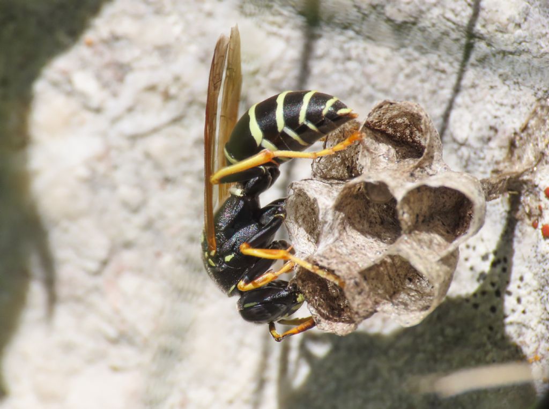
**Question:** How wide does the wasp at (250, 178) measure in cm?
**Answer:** 1.0 centimeters

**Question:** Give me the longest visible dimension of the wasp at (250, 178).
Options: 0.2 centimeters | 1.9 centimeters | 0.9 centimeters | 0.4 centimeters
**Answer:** 1.9 centimeters

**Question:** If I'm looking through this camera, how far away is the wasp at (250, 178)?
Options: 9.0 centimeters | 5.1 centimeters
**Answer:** 5.1 centimeters

